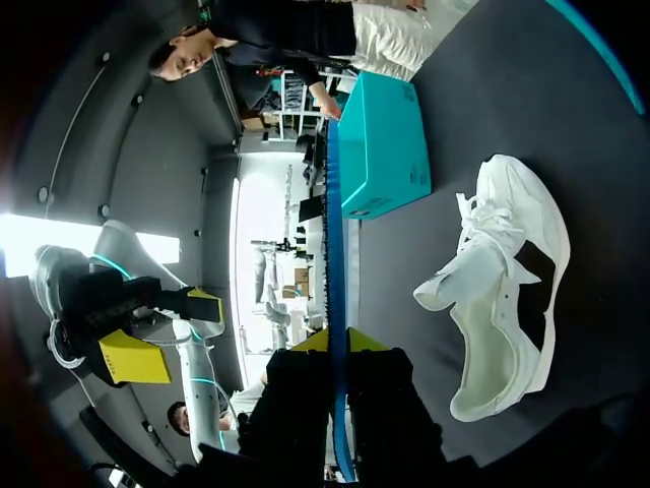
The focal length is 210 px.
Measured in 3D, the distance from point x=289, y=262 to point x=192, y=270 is 220.5 cm.
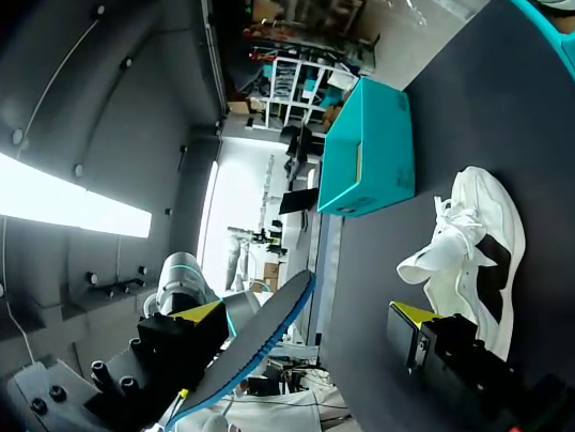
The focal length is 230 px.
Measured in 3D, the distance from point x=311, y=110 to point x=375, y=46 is 188.0 cm.
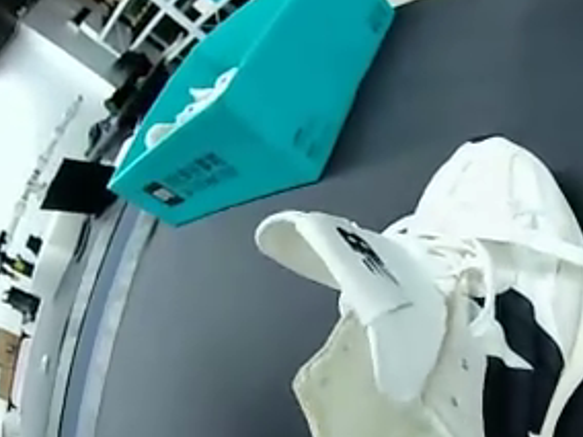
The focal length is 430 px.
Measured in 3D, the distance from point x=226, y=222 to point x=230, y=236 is 3.5 cm.
